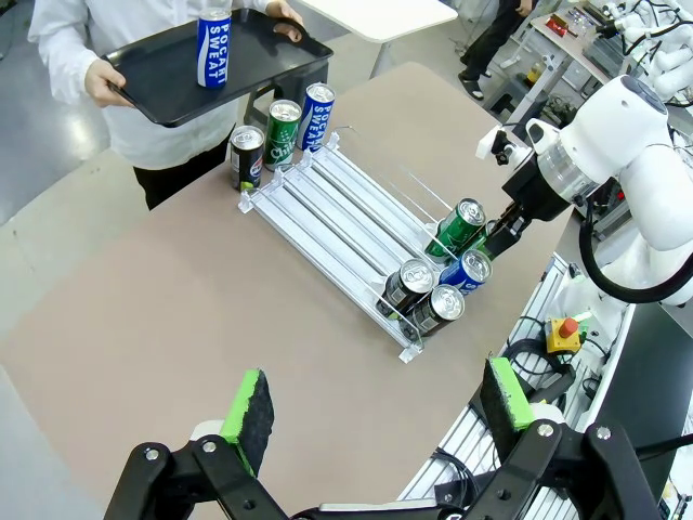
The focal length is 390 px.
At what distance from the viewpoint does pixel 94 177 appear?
4.965 feet

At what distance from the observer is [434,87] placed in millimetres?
952

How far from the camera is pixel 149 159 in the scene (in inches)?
31.07

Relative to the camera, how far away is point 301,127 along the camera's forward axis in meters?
0.695

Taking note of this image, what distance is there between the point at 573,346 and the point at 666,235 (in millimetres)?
523

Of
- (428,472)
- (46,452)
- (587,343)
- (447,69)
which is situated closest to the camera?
(428,472)

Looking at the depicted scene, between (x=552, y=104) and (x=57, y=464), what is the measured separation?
11.199 ft

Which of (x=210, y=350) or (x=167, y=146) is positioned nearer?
(x=210, y=350)

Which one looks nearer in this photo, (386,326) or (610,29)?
(386,326)

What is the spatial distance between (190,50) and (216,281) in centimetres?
39.7

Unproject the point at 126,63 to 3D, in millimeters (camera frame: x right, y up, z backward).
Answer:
(-360, 329, -512)

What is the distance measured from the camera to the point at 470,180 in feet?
2.690

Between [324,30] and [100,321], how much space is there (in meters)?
2.481

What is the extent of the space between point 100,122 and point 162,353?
5.710 ft

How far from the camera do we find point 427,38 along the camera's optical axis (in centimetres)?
260.6

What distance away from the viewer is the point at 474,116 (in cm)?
94.0

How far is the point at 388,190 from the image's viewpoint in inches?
29.27

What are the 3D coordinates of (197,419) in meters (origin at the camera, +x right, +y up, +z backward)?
(-0.204, -0.214, -0.486)

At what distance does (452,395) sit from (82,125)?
2.061m

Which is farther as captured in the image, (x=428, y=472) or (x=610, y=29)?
(x=610, y=29)

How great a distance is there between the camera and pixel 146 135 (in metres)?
0.722

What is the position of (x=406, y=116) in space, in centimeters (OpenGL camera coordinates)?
(14.1, 34.3, -86.0)

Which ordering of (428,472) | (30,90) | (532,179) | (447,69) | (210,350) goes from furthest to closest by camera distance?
(447,69) > (30,90) > (428,472) > (210,350) > (532,179)
